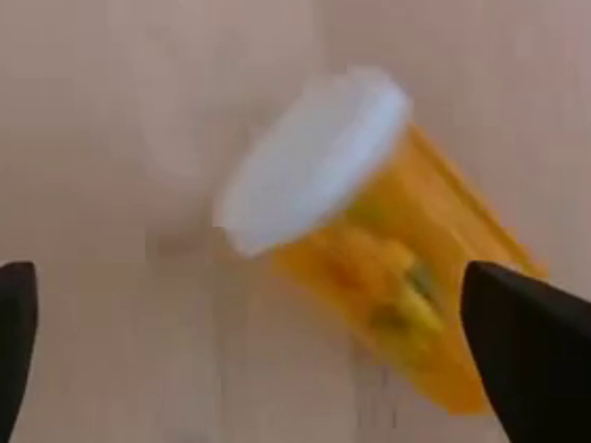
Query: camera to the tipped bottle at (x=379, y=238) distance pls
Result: 145 mm
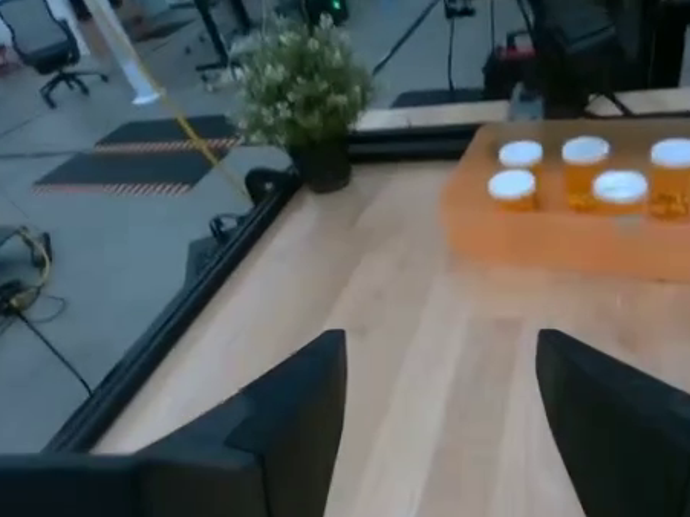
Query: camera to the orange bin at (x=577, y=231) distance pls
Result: 415 mm
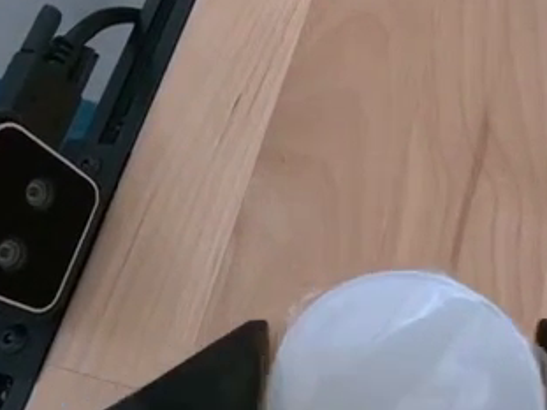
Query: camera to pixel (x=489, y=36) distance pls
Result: 187 mm
